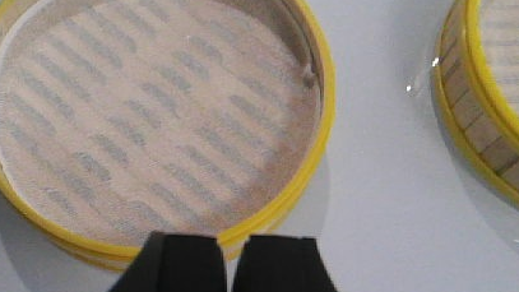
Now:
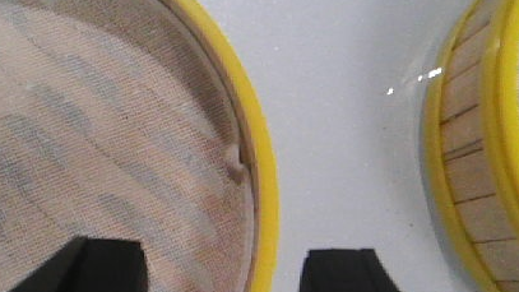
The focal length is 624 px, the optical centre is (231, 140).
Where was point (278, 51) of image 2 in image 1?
[335, 25]
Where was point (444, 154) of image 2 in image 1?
[443, 77]
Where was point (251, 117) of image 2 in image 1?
[318, 39]
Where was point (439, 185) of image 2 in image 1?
[441, 101]
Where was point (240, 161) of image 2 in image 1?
[312, 71]
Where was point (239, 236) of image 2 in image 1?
[311, 113]
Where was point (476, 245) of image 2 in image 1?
[464, 132]
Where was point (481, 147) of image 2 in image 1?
[460, 62]
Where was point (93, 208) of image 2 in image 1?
[225, 102]
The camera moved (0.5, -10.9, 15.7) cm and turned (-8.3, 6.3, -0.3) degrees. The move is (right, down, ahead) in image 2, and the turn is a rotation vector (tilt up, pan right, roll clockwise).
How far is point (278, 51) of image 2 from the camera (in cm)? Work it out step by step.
Match in image 1: (335, 25)
Lens distortion: small
With the camera's turn undone = (335, 25) rotated by (8.3, -6.3, 0.3) degrees = (269, -69)
Disparity in y = -69 - 51 = -120 px
Pixels from centre = -69 - 140 = -209 px
Depth = (focal length · move down - pixels from centre · move ahead) / disparity = (624 · (-10.9) - (-209) · 15.7) / (-120) = (-6801.6 - (-3281.3)) / (-120) = -3520.3 / (-120) = 29.3 cm
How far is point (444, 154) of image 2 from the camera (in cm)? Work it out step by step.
Match in image 1: (443, 77)
Lens distortion: small
With the camera's turn undone = (443, 77) rotated by (8.3, -6.3, 0.3) degrees = (374, -12)
Disparity in y = -12 - 154 = -166 px
Pixels from centre = -12 - 140 = -152 px
Depth = (focal length · move down - pixels from centre · move ahead) / disparity = (624 · (-10.9) - (-152) · 15.7) / (-166) = (-6801.6 - (-2386.4)) / (-166) = -4415.2 / (-166) = 26.6 cm
